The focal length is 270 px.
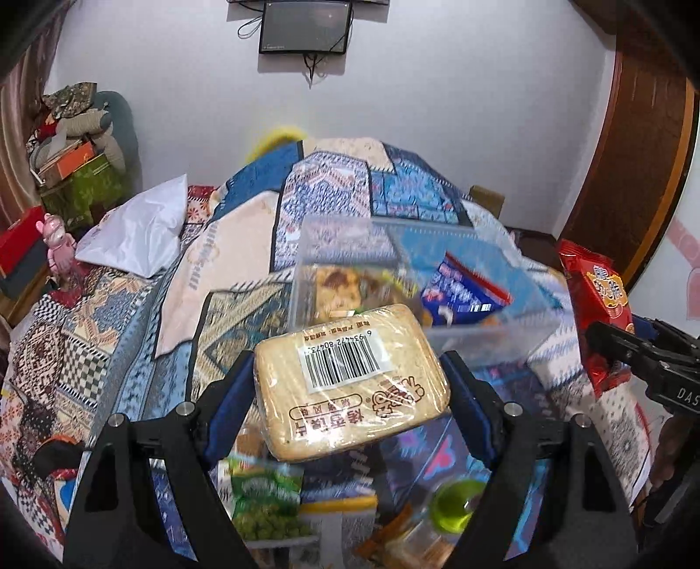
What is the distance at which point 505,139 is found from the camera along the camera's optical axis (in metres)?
1.264

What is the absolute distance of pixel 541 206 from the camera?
1.625 m

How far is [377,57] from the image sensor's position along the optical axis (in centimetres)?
94.7

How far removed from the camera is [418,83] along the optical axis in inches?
41.28

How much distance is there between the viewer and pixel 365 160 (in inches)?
21.77

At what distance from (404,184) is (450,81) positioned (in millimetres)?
1040

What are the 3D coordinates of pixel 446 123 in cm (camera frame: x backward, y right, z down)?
(-120.6, 51.5, -86.4)

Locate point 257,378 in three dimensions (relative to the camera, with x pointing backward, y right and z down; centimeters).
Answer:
(-9.2, -3.5, 3.5)

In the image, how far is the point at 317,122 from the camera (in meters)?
1.165

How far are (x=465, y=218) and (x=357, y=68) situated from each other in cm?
100.7

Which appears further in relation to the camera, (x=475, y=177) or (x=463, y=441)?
(x=475, y=177)

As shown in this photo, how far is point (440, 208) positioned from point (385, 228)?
0.201 metres

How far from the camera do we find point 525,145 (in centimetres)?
128.4

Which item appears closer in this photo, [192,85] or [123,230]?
[123,230]

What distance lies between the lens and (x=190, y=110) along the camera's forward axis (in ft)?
3.218

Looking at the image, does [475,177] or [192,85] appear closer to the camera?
[192,85]

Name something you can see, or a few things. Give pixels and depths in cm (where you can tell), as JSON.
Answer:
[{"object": "bed", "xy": [131, 315]}, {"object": "green pea bag", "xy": [267, 504]}, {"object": "clear bin", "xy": [420, 302]}, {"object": "green jelly cup", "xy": [460, 504]}, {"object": "cake", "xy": [352, 379], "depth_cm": 9.3}]

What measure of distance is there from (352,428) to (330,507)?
0.123 m
